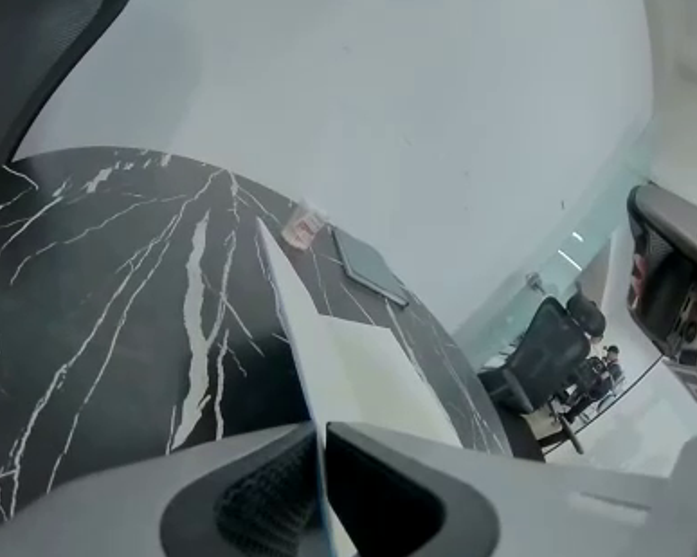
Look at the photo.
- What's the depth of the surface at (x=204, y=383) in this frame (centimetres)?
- 16.4 cm
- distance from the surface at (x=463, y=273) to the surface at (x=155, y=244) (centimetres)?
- 124.1 cm
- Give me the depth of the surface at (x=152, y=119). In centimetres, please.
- 43.8 cm
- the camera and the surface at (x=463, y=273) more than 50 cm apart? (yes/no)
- Yes
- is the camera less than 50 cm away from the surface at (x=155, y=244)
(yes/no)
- Yes
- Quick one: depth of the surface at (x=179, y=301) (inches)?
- 8.0 in
